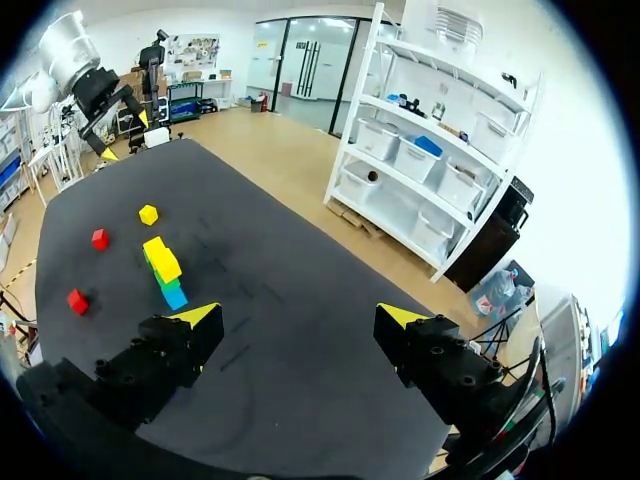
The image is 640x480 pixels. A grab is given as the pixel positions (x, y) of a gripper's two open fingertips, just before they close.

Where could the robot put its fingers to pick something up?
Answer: [[147, 273], [179, 256]]

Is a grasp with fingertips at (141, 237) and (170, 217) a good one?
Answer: No

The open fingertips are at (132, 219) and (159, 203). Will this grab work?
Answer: No

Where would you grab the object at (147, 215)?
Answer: [[138, 223], [161, 213]]

